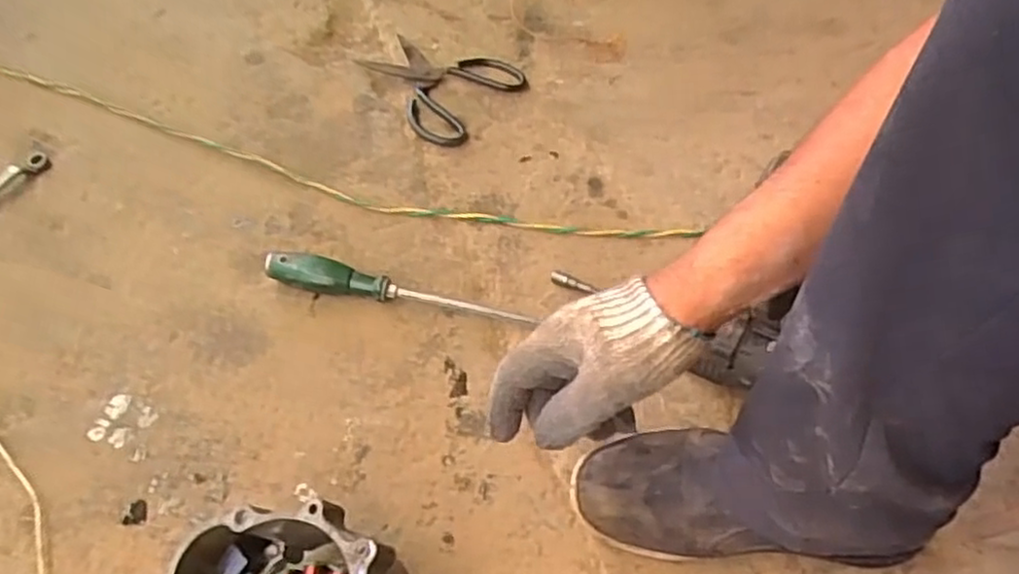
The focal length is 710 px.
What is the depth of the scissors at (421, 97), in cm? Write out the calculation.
Edge pixels: (370, 60), (446, 146)
Actual span across the view ≈ 13.6 cm
Span in the image = √((446 − 370)² + (146 − 60)²) = 115 px
Distance = focal length × actual span / span in the image = 710 × 13.6 / 115 = 84.0 cm
